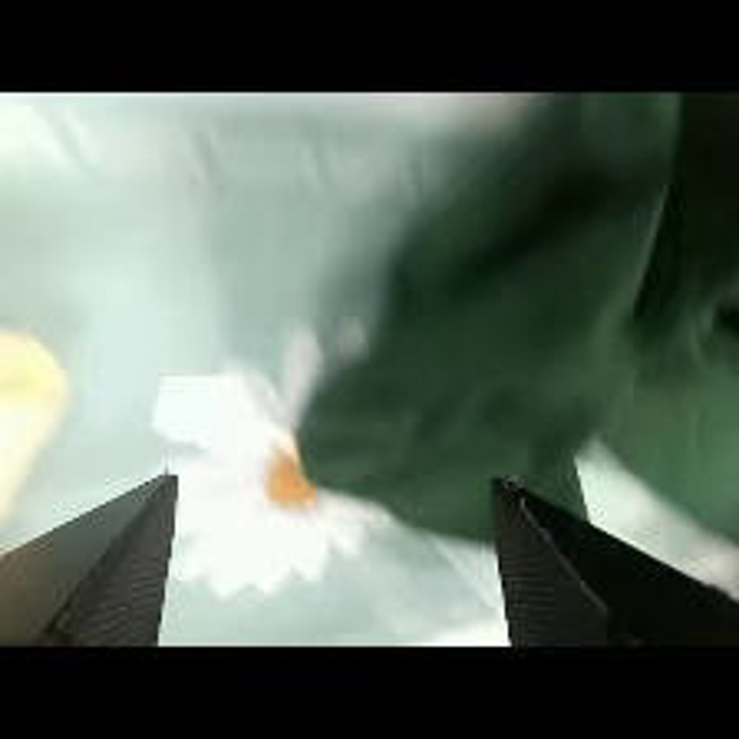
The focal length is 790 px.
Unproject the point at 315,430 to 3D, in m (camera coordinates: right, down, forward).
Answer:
(-0.010, 0.017, 0.273)

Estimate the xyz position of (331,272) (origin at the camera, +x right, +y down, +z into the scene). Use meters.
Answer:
(-0.004, -0.034, 0.242)

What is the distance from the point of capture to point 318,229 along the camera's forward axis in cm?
23.1

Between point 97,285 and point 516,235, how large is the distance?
5.70 inches

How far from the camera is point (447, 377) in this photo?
0.978 ft

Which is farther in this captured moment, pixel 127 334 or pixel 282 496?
pixel 282 496

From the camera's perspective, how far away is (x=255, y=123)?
204 millimetres

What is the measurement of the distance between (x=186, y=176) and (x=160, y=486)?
0.114 meters

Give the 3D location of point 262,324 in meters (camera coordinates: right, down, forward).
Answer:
(-0.025, -0.017, 0.238)

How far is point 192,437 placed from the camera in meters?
0.246

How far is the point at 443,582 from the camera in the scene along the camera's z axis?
0.376 m

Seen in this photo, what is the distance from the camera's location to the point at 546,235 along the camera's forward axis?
0.282 m

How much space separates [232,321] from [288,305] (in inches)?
0.73

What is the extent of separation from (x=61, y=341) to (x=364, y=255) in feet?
0.308

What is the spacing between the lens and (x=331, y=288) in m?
0.246

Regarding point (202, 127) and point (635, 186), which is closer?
point (202, 127)

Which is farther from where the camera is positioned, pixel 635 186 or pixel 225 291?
pixel 635 186

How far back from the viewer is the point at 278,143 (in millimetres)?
211

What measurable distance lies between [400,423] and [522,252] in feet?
0.250

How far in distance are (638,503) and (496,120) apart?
27.1 centimetres

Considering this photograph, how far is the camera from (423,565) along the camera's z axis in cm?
35.8
